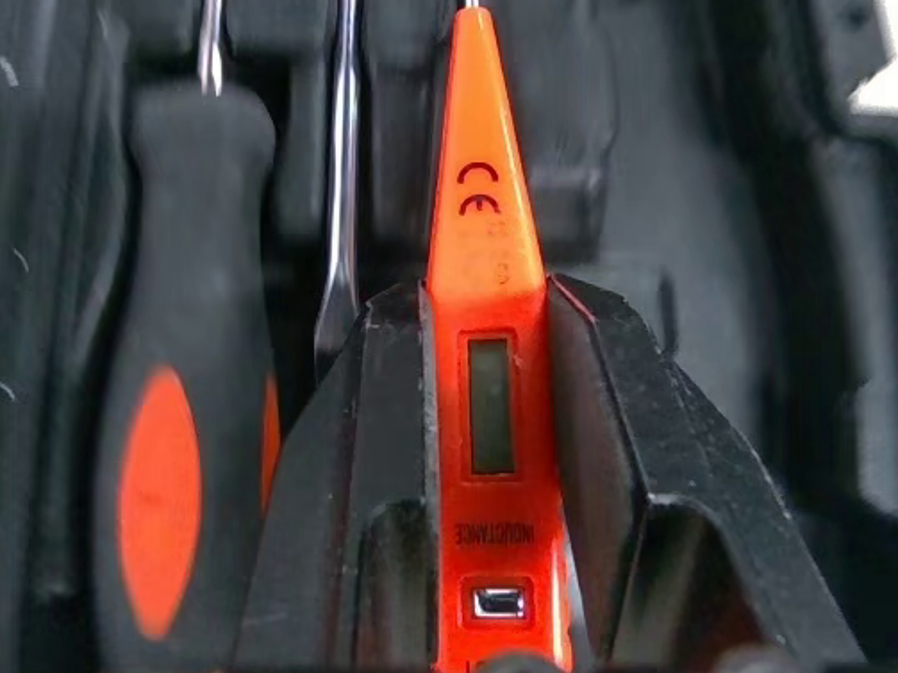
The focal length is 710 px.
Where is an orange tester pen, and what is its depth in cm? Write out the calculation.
Position in the image: (477, 218)
Edge pixels: (429, 298), (547, 295)
Apparent size = √((547 − 429)² + (298 − 295)²) = 118 px
True size ≈ 1.6 cm
Depth = focal length × true size / apparent size = 710 × 1.6 / 118 = 9.6 cm
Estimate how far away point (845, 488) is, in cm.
11.2
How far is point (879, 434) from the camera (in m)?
0.111
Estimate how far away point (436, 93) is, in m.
0.118
